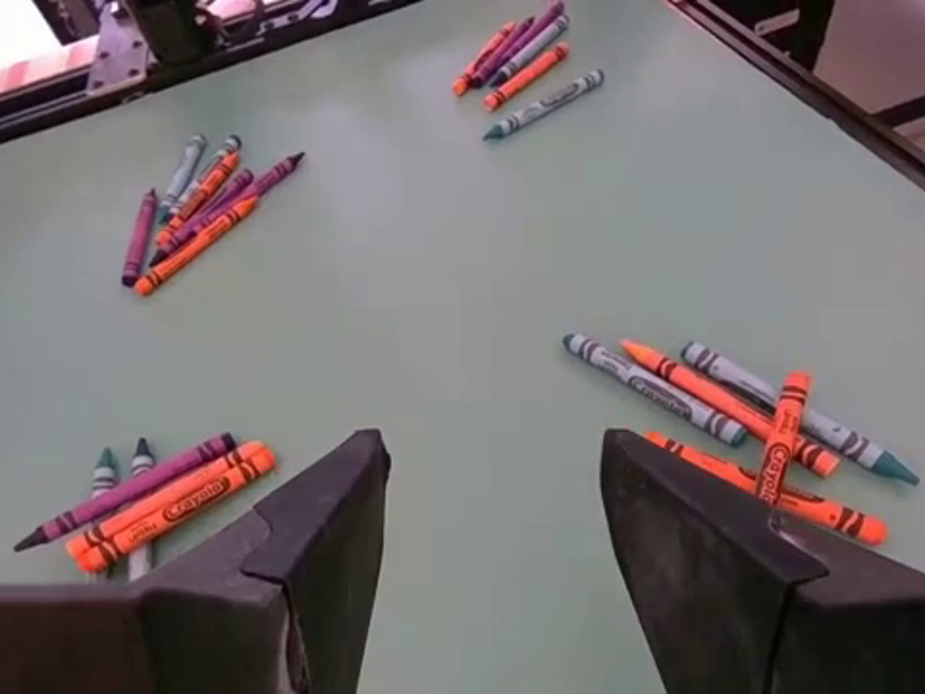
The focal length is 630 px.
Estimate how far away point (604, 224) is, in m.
0.333
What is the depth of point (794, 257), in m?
0.295
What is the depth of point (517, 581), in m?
0.227
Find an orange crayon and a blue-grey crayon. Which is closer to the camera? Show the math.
Orange crayon: pixel (818, 459), depth: about 22.8 cm
Blue-grey crayon: pixel (646, 382), depth: about 26.1 cm
Compare the depths: 22.8 < 26.1
Answer: orange crayon
